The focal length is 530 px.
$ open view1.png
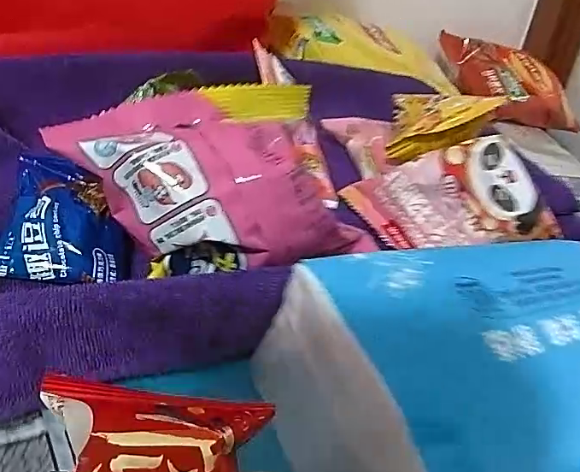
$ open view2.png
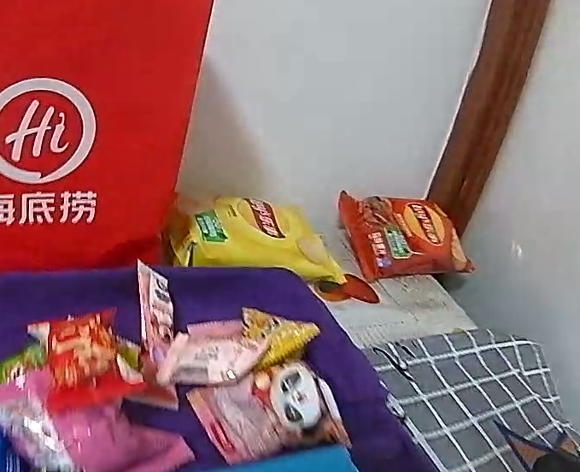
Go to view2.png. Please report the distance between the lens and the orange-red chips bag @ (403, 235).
Roughly 663 mm
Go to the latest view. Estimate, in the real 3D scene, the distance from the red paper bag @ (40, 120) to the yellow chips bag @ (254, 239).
Roughly 248 mm
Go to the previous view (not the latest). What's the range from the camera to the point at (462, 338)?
Roughly 133 mm
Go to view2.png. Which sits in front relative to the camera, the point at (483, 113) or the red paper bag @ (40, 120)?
The red paper bag @ (40, 120)
